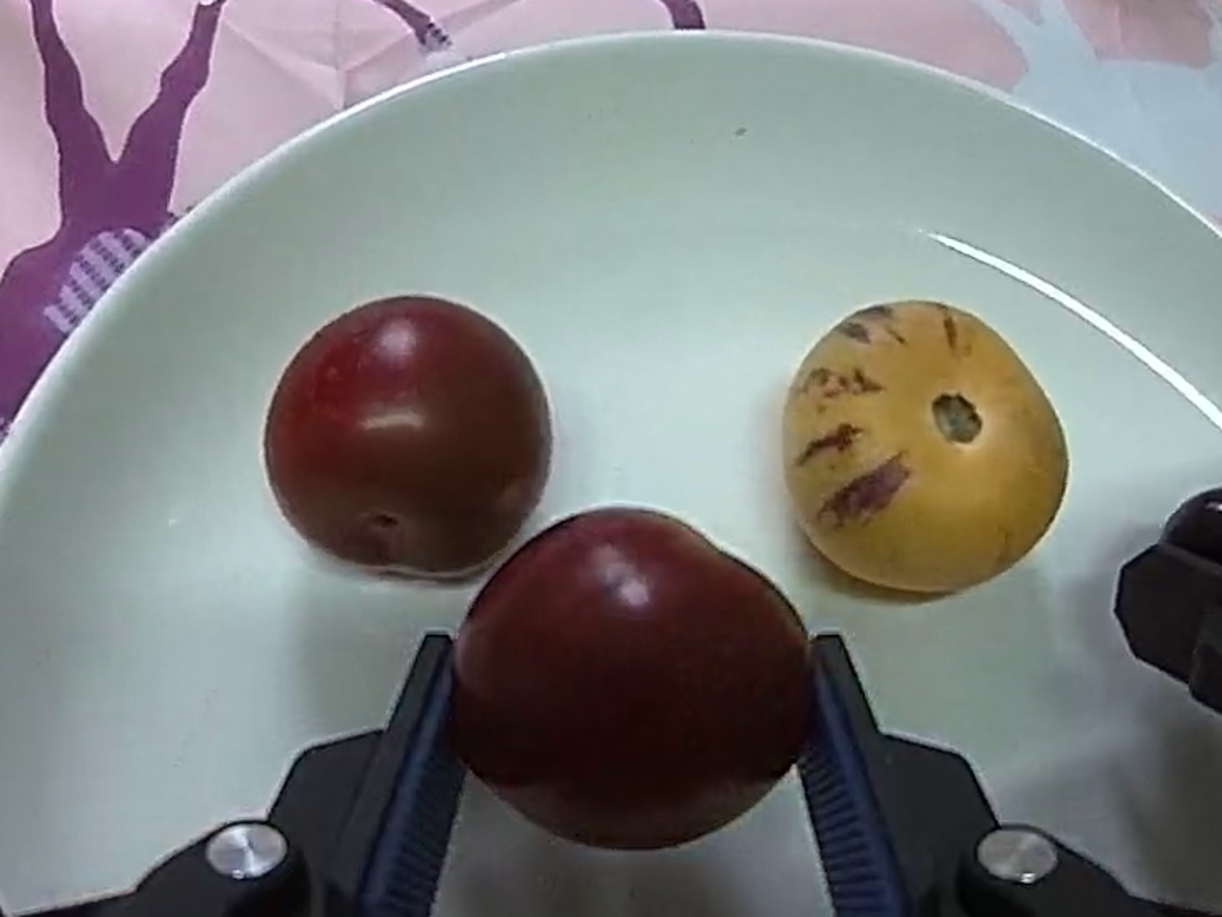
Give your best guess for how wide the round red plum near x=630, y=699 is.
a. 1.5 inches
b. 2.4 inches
a
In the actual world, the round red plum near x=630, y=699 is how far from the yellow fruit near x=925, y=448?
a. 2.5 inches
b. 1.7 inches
a
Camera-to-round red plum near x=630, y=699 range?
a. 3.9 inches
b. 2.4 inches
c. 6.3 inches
a
